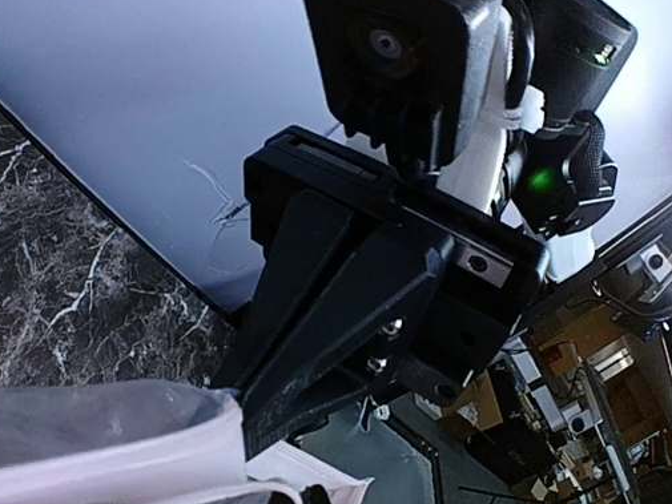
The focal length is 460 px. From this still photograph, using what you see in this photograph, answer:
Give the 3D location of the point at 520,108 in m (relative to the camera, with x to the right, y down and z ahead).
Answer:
(0.047, -0.036, 0.105)

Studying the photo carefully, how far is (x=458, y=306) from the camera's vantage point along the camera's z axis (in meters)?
0.138

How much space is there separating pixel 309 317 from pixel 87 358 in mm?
398

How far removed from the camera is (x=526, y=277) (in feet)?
0.417

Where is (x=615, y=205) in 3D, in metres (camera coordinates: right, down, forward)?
(0.433, -0.073, 0.615)

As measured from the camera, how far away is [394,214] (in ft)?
0.425

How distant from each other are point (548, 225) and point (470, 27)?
0.176 metres

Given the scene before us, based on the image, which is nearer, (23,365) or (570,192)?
(570,192)

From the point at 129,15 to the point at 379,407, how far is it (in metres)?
0.766

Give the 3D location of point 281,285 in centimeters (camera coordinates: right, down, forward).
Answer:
(-1.4, 0.9, 11.9)

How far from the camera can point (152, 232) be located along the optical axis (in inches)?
25.43

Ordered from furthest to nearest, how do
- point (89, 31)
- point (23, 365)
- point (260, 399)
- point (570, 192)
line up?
point (89, 31) > point (23, 365) > point (570, 192) > point (260, 399)

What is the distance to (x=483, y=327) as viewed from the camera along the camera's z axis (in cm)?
13.7

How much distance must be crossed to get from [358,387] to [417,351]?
0.080ft

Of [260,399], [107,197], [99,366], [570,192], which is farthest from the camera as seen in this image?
[107,197]

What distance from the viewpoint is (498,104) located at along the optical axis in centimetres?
10.6

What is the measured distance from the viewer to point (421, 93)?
0.088 metres

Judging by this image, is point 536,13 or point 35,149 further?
point 35,149

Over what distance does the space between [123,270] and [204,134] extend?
20.7 cm

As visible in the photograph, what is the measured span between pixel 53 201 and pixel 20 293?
15.0 centimetres

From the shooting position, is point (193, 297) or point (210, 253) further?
point (210, 253)

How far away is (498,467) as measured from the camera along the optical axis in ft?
11.072

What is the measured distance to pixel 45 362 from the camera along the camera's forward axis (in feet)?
1.201
